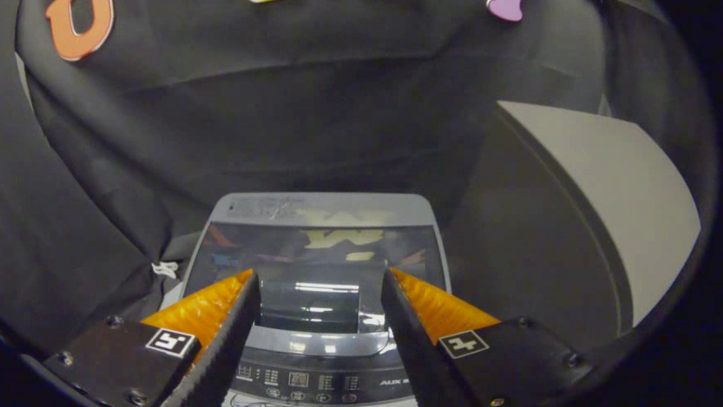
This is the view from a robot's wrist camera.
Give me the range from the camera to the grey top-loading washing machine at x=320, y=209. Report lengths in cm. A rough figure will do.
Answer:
~39 cm
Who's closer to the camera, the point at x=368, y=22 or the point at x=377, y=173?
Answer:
The point at x=368, y=22
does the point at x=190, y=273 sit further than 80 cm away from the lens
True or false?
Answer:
False
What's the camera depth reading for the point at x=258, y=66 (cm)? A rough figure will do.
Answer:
~43 cm
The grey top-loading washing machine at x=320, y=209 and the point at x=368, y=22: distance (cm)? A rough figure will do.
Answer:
~41 cm
